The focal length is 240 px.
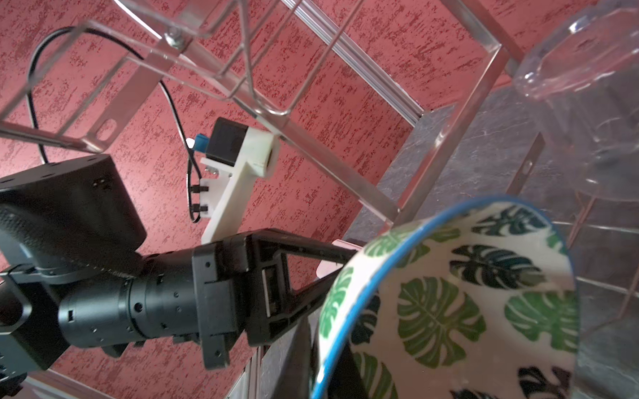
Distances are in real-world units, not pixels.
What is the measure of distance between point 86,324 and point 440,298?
217 mm

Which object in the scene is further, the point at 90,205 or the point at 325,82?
the point at 325,82

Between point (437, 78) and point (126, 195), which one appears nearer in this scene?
point (126, 195)

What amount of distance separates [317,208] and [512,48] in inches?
20.27

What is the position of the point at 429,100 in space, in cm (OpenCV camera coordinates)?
(28.0, -23.6, 61.6)

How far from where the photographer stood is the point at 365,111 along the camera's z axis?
2.182 ft

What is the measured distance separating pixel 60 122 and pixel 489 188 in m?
0.828

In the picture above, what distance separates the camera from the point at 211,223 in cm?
16.5

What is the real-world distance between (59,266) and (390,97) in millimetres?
689

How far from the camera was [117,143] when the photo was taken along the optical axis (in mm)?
545

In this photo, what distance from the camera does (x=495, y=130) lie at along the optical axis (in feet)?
1.223

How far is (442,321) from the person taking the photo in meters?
0.128

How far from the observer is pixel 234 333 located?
14.7cm

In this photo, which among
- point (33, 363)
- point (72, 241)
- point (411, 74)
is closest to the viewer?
point (72, 241)

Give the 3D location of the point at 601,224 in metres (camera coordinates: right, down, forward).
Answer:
(0.234, 0.019, 0.206)

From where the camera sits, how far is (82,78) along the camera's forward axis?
520 millimetres

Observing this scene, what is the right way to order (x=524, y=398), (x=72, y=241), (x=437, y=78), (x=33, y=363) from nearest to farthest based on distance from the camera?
(x=524, y=398) < (x=72, y=241) < (x=33, y=363) < (x=437, y=78)

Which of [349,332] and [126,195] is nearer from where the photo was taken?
[349,332]

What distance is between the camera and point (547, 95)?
0.147m

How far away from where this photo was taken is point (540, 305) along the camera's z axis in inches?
4.39

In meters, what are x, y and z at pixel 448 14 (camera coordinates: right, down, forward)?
(0.212, -0.286, 0.396)

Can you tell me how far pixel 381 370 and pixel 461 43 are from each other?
1.674 ft

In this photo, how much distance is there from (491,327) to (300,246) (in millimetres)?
113
